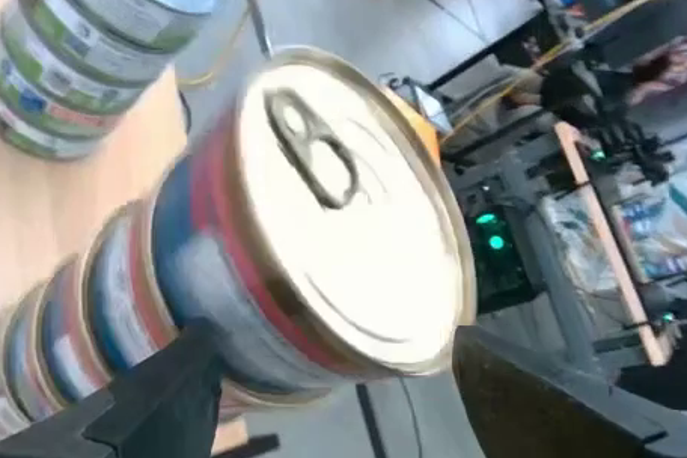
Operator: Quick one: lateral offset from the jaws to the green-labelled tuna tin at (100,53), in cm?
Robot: left: 11.4cm
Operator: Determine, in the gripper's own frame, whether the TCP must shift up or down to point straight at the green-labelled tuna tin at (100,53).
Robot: up
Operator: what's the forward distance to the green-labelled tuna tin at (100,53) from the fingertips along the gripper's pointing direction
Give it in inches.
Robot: about 6.7in
